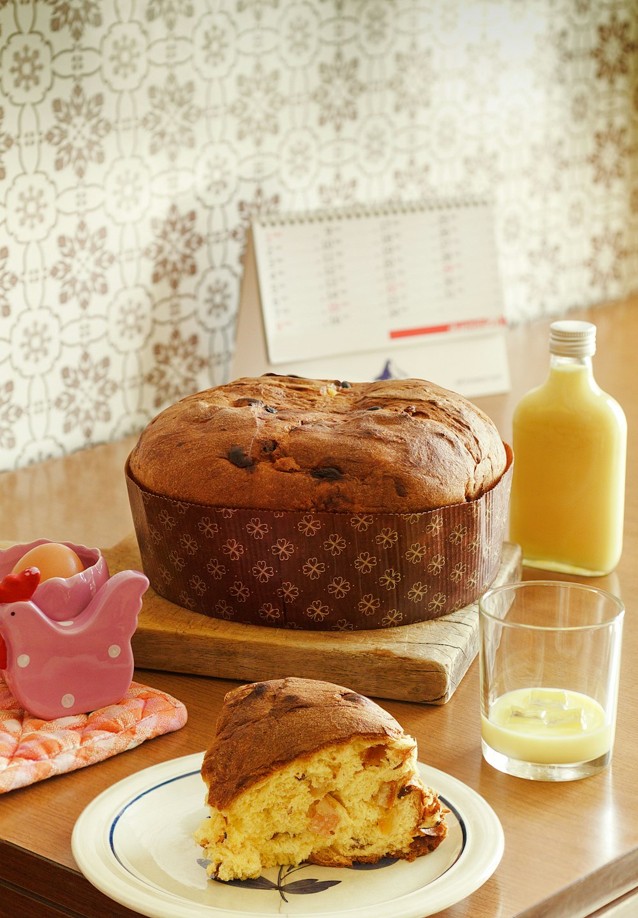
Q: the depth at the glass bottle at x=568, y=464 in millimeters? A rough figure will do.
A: 1062
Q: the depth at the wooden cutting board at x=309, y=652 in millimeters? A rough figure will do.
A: 944
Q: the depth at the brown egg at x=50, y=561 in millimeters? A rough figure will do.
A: 917
